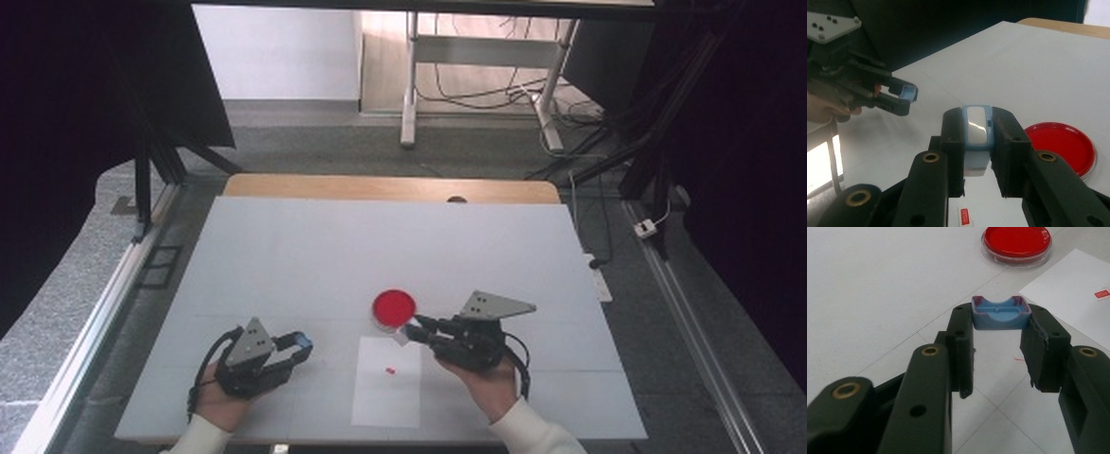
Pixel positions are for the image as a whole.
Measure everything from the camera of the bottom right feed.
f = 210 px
**Question:** Okay, and how long is the small blue cap located at (1001, 312)? A rough figure will do. Spell it out.
**Answer:** two centimetres

**Question:** will need to grip the small blue cap located at (1001, 312), how wide is it
A rough figure will do. Spell it out.
**Answer:** one centimetre

